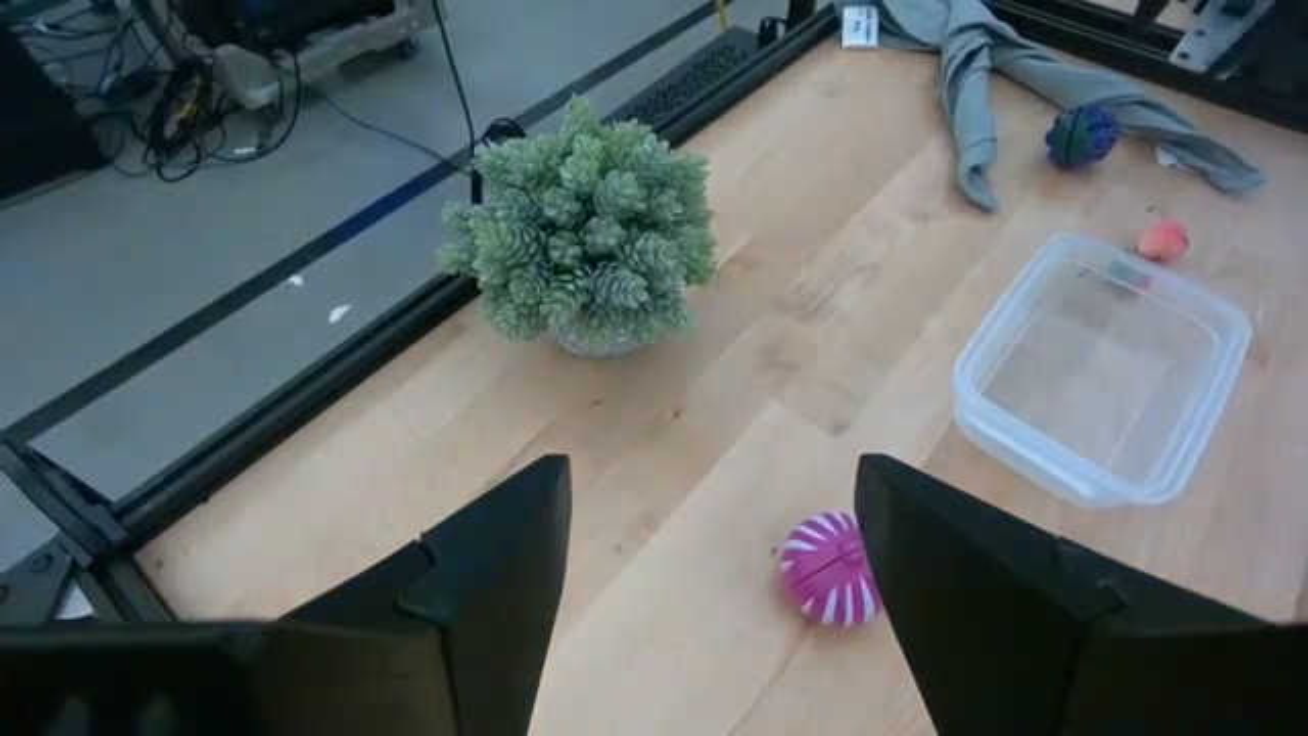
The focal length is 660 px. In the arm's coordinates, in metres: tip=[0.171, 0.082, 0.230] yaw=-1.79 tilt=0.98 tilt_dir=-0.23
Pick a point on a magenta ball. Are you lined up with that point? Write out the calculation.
Magenta ball: at (828, 581)
Going straight down, the gripper lands at: (670, 724)
Error right in the picture ≈ 0.074 m
Error up in the picture ≈ 0.055 m
Picture right, in the arm's axes = (cos(yaw), sin(yaw)) = (cos(-1.79), sin(-1.79)) = (-0.217, -0.976)
Picture up, in the arm's axes = (-sin(yaw), cos(yaw)) = (0.976, -0.217)
Move = error right × picture right + error up × picture up = 0.074 × (-0.217, -0.976) + 0.055 × (0.976, -0.217) = (0.038, -0.084) m
Target = tip + move = (0.171, 0.082) + (0.038, -0.084) = (0.209, -0.002) m
Length of the move = √(0.038² + (-0.084)²) = 0.092 m
Lined up (within 0.02 m)? 0.092 ≥ 0.02, so no
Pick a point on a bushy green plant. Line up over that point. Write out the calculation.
Bushy green plant: at (583, 246)
Going straight down, the gripper lands at: (670, 724)
Error right in the picture ≈ -0.046 m
Error up in the picture ≈ 0.201 m
Picture right, in the arm's axes = (cos(yaw), sin(yaw)) = (cos(-1.79), sin(-1.79)) = (-0.217, -0.976)
Picture up, in the arm's axes = (-sin(yaw), cos(yaw)) = (0.976, -0.217)
Move = error right × picture right + error up × picture up = -0.046 × (-0.217, -0.976) + 0.201 × (0.976, -0.217) = (0.206, 0.001) m
Target = tip + move = (0.171, 0.082) + (0.206, 0.001) = (0.377, 0.083) m
Length of the move = √(0.206² + 0.001²) = 0.206 m
Lined up to begin with (within 0.02 m)? 0.206 ≥ 0.02, so no
